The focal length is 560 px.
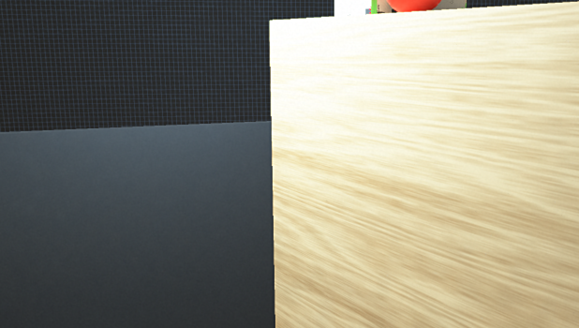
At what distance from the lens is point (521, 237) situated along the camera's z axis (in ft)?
1.225

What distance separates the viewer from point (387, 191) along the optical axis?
0.479m

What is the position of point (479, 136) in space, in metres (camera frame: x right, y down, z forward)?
(0.136, -0.020, 0.392)

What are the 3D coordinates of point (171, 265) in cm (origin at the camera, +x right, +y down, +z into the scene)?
(-20.6, 17.9, 100.6)

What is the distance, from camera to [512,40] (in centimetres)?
36.0

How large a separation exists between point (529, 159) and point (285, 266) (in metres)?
0.341

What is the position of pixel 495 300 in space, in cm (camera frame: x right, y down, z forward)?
(15.0, 10.0, 39.9)

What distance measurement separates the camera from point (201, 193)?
0.994 m

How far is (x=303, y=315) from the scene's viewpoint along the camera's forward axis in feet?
2.024

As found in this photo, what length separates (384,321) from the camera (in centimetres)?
50.4

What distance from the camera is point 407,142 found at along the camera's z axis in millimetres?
452

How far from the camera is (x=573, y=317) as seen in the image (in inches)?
13.72

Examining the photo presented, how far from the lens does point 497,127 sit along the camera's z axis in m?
0.378
